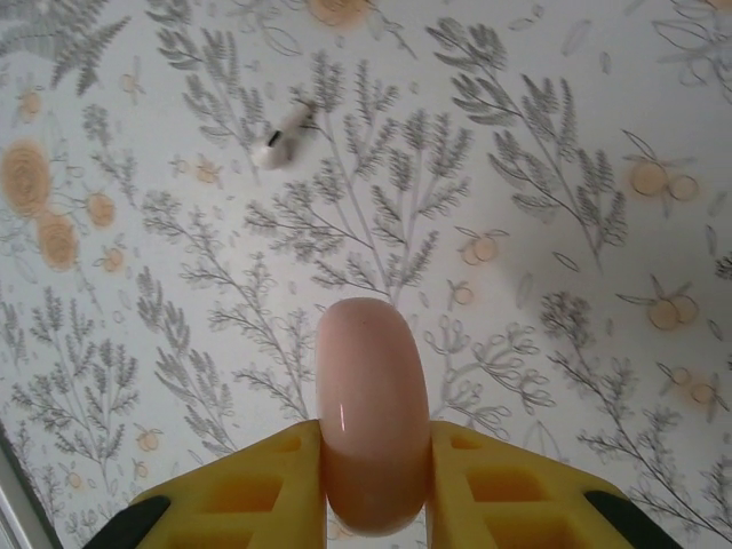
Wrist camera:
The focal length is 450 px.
Q: Which would the camera see as farther away: the surface at 356,20 or the surface at 114,320?
A: the surface at 114,320
Q: how far the surface at 411,253 from the earbuds near 283,137
A: 2.8 inches
Q: What's the length of the vector from the surface at 556,333 to the surface at 356,20?
A: 5.8 inches
Q: How far do you reckon the surface at 416,170 is from the surface at 408,493?
A: 5.0 inches
